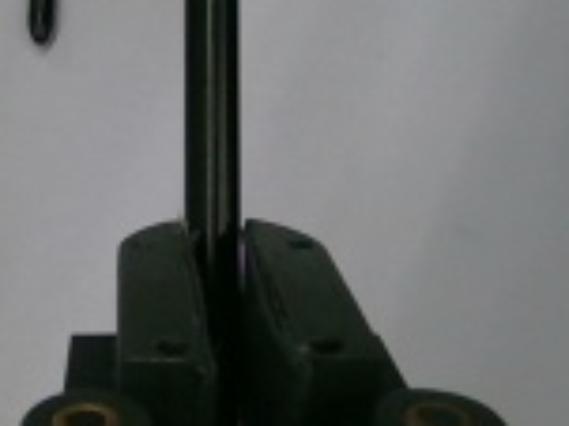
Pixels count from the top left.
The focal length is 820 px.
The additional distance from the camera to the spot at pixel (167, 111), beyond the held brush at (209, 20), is 12.8 cm.
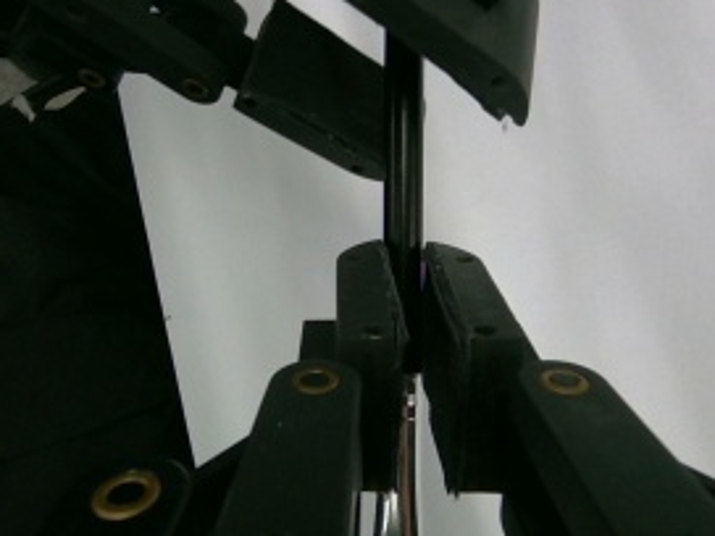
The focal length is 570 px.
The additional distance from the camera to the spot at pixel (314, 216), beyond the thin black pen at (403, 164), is 10.7 cm.
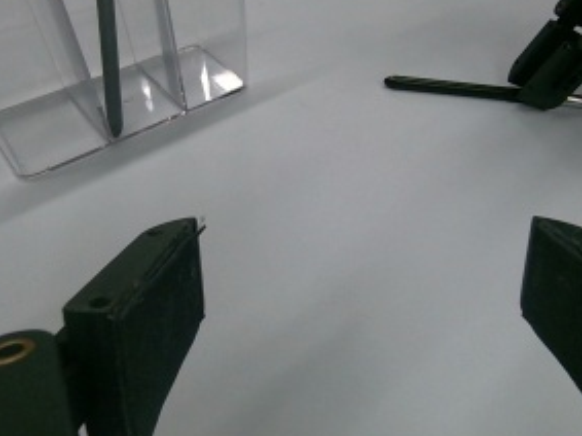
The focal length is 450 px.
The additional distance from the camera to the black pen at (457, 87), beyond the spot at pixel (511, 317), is 9.1 cm.
